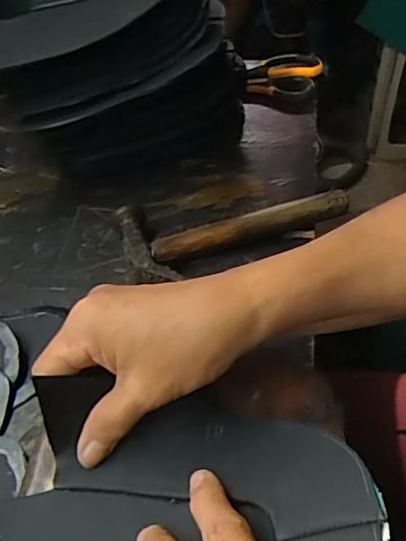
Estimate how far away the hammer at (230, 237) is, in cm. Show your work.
Edges: (120, 227), (348, 209)
Actual size across the view ≈ 19.0 cm
Apparent size = √((348 − 120)² + (227 − 209)²) = 229 px
Focal length ≈ 530 px
Distance from the camera = focal length × actual size / apparent size = 530 × 19.0 / 229 = 44.0 cm
